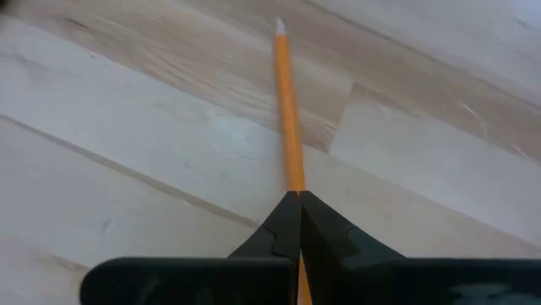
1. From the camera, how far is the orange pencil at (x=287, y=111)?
14 cm.
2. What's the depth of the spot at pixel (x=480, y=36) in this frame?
17 cm.
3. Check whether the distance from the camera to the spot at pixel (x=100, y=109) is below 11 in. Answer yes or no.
Yes.
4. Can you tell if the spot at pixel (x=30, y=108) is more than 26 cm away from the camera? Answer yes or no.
No.
